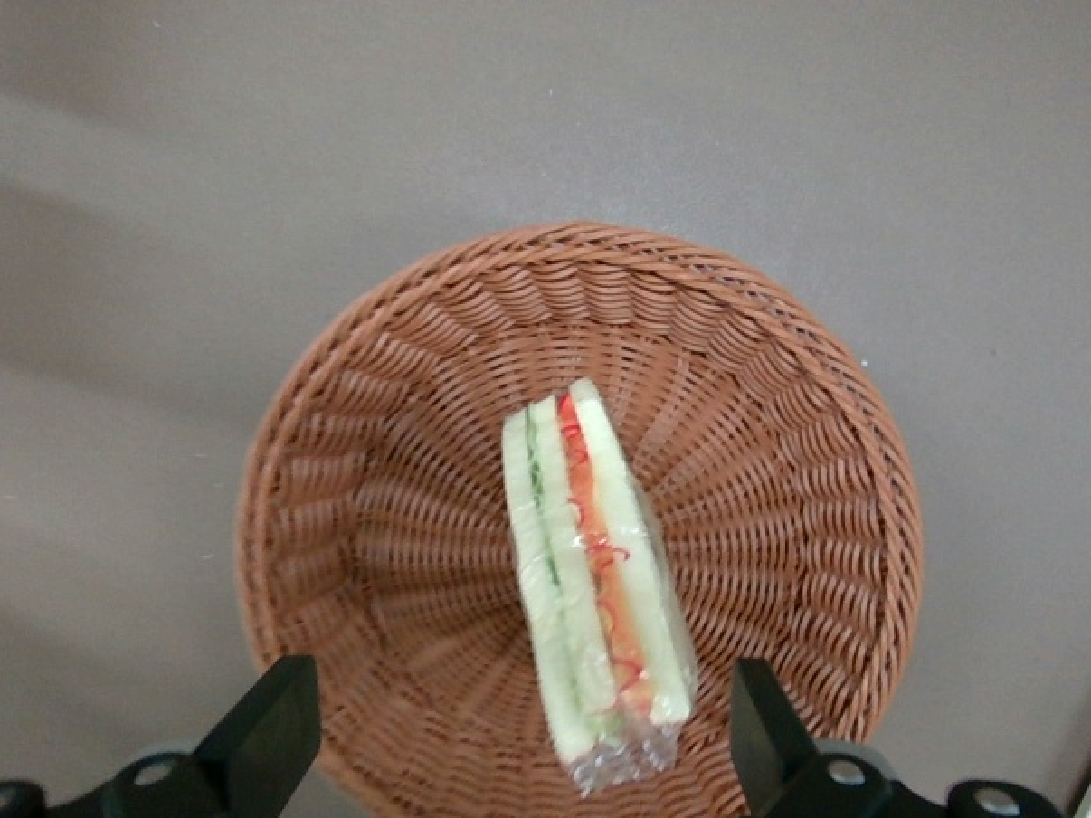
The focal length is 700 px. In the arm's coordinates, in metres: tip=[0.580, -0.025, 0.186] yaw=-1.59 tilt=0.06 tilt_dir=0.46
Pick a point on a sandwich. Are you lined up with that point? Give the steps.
Sandwich: pixel (587, 561)
Spot straight below the gripper: (554, 558)
Gap right in the picture ≈ 0.011 m
Gap up in the picture ≈ -0.001 m
Picture right, in the arm's axes = (cos(yaw), sin(yaw)) = (cos(-1.59), sin(-1.59)) = (-0.019, -1.000)
Picture up, in the arm's axes = (-sin(yaw), cos(yaw)) = (1.000, -0.019)
Move = gap right · picture right + gap up · picture up = 0.011 · (-0.019, -1.000) + (-0.001) · (1.000, -0.019) = (-0.001, -0.011) m
Goal = tip + move = (0.580, -0.025) + (-0.001, -0.011) = (0.579, -0.036) m
Distance to move = √((-0.001)² + (-0.011)²) = 0.011 m
Lined up (within 0.02 m)? 0.011 < 0.02, so yes
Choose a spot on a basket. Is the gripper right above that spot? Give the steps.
Basket: pixel (758, 417)
Spot straight below the gripper: (554, 558)
Gap right in the picture ≈ 0.091 m
Gap up in the picture ≈ 0.045 m
Picture right, in the arm's axes = (cos(yaw), sin(yaw)) = (cos(-1.59), sin(-1.59)) = (-0.019, -1.000)
Picture up, in the arm's axes = (-sin(yaw), cos(yaw)) = (1.000, -0.019)
Move = gap right · picture right + gap up · picture up = 0.091 · (-0.019, -1.000) + 0.045 · (1.000, -0.019) = (0.043, -0.092) m
Goal = tip + move = (0.580, -0.025) + (0.043, -0.092) = (0.623, -0.117) m
Distance to move = √(0.043² + (-0.092)²) = 0.102 m
Lined up (within 0.02 m)? 0.102 ≥ 0.02, so no
